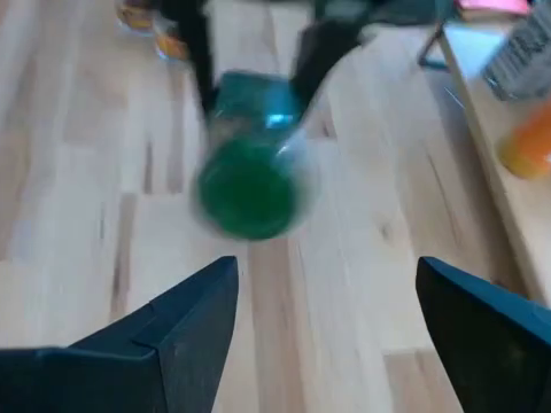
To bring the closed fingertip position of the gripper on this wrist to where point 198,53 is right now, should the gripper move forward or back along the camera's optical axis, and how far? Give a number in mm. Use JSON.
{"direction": "forward", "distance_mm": 77}

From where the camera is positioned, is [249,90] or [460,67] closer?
[249,90]

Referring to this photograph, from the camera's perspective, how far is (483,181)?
338 millimetres

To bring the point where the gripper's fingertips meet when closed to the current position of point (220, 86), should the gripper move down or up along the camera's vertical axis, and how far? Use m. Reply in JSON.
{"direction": "up", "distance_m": 0.081}

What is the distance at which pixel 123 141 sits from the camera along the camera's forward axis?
28.8 centimetres

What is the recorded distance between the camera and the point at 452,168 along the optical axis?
33.9 cm

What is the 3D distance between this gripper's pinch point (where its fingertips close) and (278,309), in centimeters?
15.2

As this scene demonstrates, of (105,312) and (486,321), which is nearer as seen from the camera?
(486,321)

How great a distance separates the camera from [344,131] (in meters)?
0.334

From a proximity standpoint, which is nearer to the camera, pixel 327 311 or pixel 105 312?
pixel 105 312

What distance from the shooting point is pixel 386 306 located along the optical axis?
10.45 inches

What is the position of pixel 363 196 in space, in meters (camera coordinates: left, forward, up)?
(-0.073, 0.306, 0.008)

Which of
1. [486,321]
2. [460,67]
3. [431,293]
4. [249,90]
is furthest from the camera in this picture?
[460,67]

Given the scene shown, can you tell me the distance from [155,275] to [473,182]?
0.285 metres

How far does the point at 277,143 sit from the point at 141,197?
0.491ft

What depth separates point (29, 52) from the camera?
311mm

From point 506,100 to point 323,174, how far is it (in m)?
0.187

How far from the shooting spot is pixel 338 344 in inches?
9.72

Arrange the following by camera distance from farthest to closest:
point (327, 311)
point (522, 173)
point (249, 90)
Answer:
point (522, 173) → point (327, 311) → point (249, 90)

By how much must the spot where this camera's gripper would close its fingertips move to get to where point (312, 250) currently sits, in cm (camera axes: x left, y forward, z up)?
(-1.2, 16.7, -1.4)

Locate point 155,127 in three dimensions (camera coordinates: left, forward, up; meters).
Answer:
(0.095, 0.299, 0.062)

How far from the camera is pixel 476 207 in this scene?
1.060 ft

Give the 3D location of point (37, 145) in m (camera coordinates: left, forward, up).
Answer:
(0.171, 0.274, 0.044)

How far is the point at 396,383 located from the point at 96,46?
1.175 ft

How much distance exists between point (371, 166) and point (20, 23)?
32.3 cm

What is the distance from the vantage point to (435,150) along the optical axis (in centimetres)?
34.5

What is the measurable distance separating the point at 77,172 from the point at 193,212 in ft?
0.283
